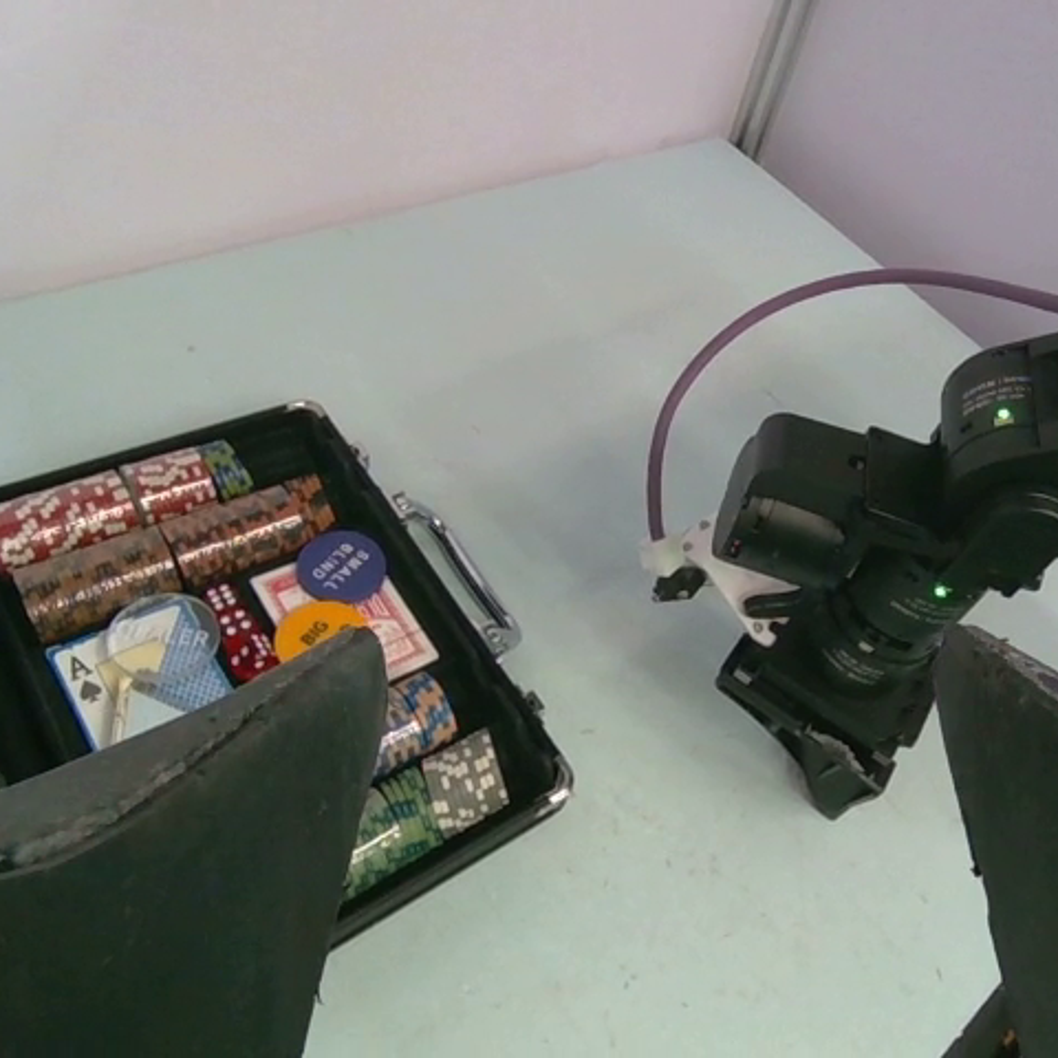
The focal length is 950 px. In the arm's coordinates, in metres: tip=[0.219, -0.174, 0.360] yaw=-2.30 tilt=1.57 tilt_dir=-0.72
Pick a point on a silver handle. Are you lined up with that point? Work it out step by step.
Silver handle: at (503, 629)
Spot straight below the gripper: below the picture
Offset right in the picture ~ -0.010 m
Offset up in the picture ~ 0.229 m
Picture right, in the arm's axes = (cos(yaw), sin(yaw)) = (cos(-2.30), sin(-2.30)) = (-0.666, -0.746)
Picture up, in the arm's axes = (-sin(yaw), cos(yaw)) = (0.746, -0.666)
Move = offset right * picture right + offset up * picture up = -0.010 * (-0.666, -0.746) + 0.229 * (0.746, -0.666) = (0.177, -0.145) m
Target = tip + move = (0.219, -0.174) + (0.177, -0.145) = (0.396, -0.319) m
Distance to move = sqrt(0.177**2 + (-0.145)**2) = 0.229 m
Lined up (within 0.02 m)? 0.229 >= 0.02, so no
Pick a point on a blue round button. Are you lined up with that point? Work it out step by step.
Blue round button: at (342, 560)
Spot straight below the gripper: below the picture
Offset right in the picture ~ -0.105 m
Offset up in the picture ~ 0.243 m
Picture right, in the arm's axes = (cos(yaw), sin(yaw)) = (cos(-2.30), sin(-2.30)) = (-0.666, -0.746)
Picture up, in the arm's axes = (-sin(yaw), cos(yaw)) = (0.746, -0.666)
Move = offset right * picture right + offset up * picture up = -0.105 * (-0.666, -0.746) + 0.243 * (0.746, -0.666) = (0.251, -0.084) m
Target = tip + move = (0.219, -0.174) + (0.251, -0.084) = (0.470, -0.258) m
Distance to move = sqrt(0.251**2 + (-0.084)**2) = 0.265 m
Lined up (within 0.02 m)? 0.265 >= 0.02, so no
